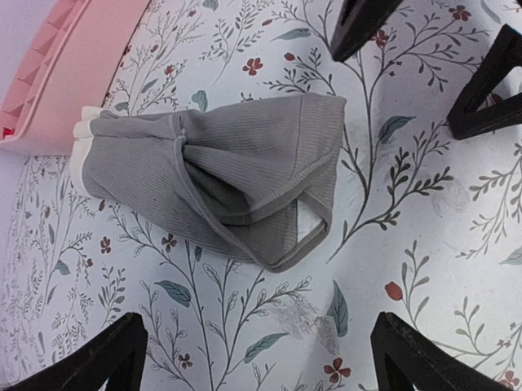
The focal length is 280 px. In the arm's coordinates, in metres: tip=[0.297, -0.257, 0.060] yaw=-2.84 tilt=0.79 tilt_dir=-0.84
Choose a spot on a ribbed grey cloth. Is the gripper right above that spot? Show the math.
Ribbed grey cloth: pixel (220, 177)
Spot straight below the gripper: (300, 308)
Gap right in the picture ≈ -0.039 m
Gap up in the picture ≈ 0.075 m
Picture right, in the arm's axes = (cos(yaw), sin(yaw)) = (cos(-2.84), sin(-2.84)) = (-0.955, -0.297)
Picture up, in the arm's axes = (-sin(yaw), cos(yaw)) = (0.297, -0.955)
Move = gap right · picture right + gap up · picture up = -0.039 · (-0.955, -0.297) + 0.075 · (0.297, -0.955) = (0.060, -0.060) m
Target = tip + move = (0.297, -0.257) + (0.060, -0.060) = (0.357, -0.317) m
Length of the move = √(0.060² + (-0.060)²) = 0.085 m
Lined up (within 0.02 m)? 0.085 ≥ 0.02, so no
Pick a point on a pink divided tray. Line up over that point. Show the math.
Pink divided tray: pixel (68, 68)
Spot straight below the gripper: (300, 308)
Gap right in the picture ≈ -0.207 m
Gap up in the picture ≈ 0.205 m
Picture right, in the arm's axes = (cos(yaw), sin(yaw)) = (cos(-2.84), sin(-2.84)) = (-0.955, -0.297)
Picture up, in the arm's axes = (-sin(yaw), cos(yaw)) = (0.297, -0.955)
Move = gap right · picture right + gap up · picture up = -0.207 · (-0.955, -0.297) + 0.205 · (0.297, -0.955) = (0.259, -0.134) m
Target = tip + move = (0.297, -0.257) + (0.259, -0.134) = (0.556, -0.391) m
Length of the move = √(0.259² + (-0.134)²) = 0.292 m
Lined up already (within 0.02 m)? 0.292 ≥ 0.02, so no
